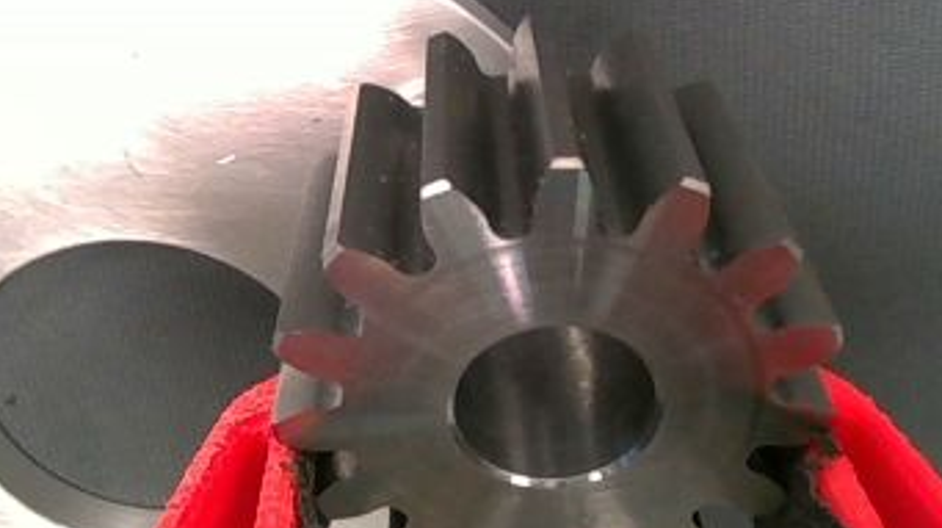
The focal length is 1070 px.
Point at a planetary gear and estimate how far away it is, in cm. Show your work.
Location: (559, 322)
Edges: (295, 280), (834, 351)
Span in pixels = √((834 − 295)² + (351 − 280)²) = 544 px
True span ≈ 4.0 cm
Distance = focal length × true span / span in pixels = 1070 × 4.0 / 544 = 7.9 cm
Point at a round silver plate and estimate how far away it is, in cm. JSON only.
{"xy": [20, 73], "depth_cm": 12.0}
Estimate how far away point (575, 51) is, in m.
0.13
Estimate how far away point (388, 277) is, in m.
0.07
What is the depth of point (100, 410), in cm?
14.8
